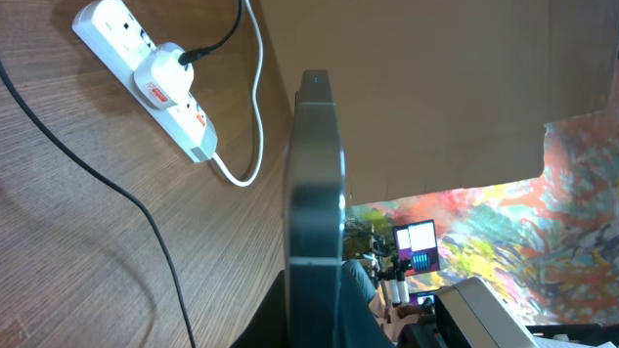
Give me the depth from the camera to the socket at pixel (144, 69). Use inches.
It's about 12.4 inches away.

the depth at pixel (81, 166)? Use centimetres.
27.7 centimetres, roughly.

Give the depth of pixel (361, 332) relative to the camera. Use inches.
It's roughly 2.3 inches from the lens.

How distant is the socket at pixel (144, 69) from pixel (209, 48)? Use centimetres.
Around 6.9 centimetres.

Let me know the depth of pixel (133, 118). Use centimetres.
34.3 centimetres.

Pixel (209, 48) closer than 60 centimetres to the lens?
yes

